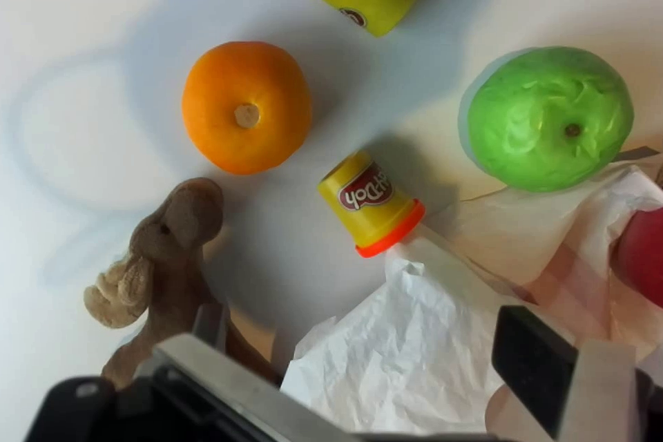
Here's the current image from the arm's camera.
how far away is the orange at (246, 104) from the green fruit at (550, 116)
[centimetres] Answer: about 15.7 centimetres
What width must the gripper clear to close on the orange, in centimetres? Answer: about 7.3 centimetres
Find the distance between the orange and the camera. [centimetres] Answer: about 28.0 centimetres
